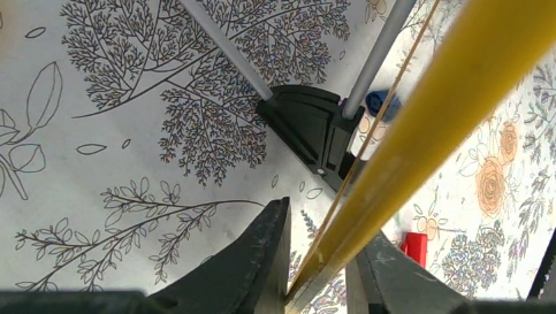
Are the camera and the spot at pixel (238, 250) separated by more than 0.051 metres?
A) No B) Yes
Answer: B
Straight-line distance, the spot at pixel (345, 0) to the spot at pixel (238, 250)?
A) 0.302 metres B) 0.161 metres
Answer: B
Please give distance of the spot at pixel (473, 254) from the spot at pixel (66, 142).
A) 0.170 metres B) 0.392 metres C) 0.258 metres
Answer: C
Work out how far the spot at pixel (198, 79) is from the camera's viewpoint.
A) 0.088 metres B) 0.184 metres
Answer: B
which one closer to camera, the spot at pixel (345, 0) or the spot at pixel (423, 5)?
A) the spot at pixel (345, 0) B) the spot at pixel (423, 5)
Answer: A
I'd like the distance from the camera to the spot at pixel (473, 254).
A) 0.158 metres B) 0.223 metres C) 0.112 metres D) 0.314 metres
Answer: D
